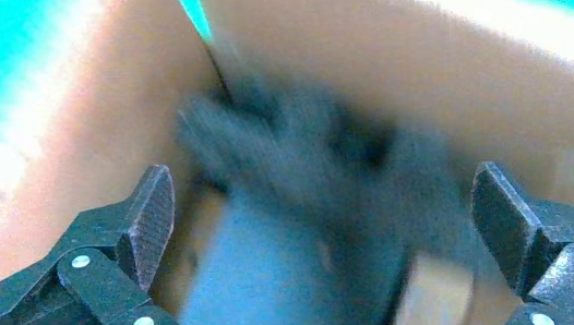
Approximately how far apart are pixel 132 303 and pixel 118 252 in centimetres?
2.5

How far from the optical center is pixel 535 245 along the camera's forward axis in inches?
4.43

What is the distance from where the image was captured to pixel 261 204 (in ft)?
1.359

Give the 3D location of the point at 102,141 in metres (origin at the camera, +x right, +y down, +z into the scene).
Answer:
(-0.112, -0.013, 0.290)

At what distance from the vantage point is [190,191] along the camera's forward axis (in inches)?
16.77

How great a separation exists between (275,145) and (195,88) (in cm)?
9.3

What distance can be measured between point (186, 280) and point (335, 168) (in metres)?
0.199

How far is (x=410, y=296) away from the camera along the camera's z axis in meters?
0.390

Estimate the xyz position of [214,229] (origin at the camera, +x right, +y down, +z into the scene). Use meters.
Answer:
(-0.065, 0.061, 0.433)

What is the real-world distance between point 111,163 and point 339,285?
214mm

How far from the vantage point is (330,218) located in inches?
15.89

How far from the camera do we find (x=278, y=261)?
0.410m

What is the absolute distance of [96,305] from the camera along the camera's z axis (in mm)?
88

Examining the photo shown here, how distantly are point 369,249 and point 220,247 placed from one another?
12.7 centimetres

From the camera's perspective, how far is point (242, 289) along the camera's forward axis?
40.9cm

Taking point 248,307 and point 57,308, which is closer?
point 57,308

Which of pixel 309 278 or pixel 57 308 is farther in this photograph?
pixel 309 278

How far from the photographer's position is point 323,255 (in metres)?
0.409

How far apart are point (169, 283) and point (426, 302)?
0.224 metres

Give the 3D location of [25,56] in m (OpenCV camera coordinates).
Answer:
(-0.235, -0.096, 0.428)

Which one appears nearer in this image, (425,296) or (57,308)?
(57,308)
